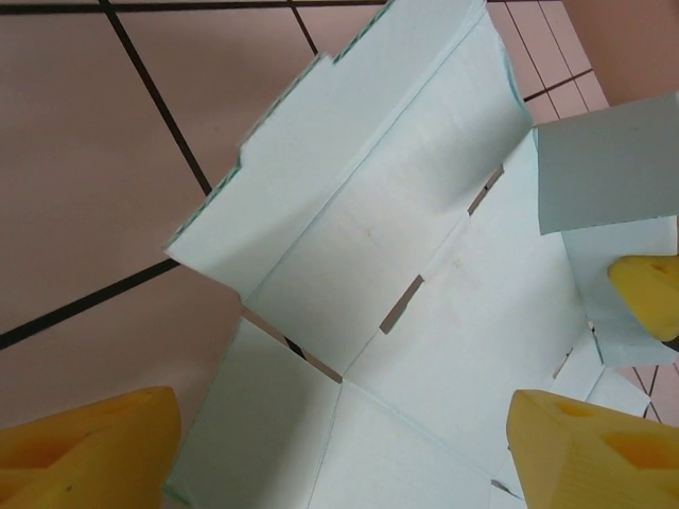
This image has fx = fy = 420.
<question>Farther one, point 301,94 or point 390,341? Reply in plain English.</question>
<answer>Point 390,341.</answer>
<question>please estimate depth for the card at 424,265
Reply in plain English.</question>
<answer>Close to 12.6 cm.</answer>
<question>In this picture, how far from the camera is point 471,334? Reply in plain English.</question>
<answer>Point 471,334 sits about 15.5 cm away.</answer>
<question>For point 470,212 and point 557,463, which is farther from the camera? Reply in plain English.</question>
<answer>Point 470,212 is farther.</answer>
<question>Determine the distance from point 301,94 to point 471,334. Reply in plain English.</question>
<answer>roughly 10.9 cm</answer>
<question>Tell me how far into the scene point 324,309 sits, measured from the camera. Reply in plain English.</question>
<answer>That's 10.9 cm.</answer>
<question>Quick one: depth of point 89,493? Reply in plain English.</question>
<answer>Around 6.3 cm.</answer>
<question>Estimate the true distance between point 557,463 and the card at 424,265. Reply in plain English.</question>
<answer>That's roughly 6.3 cm.</answer>
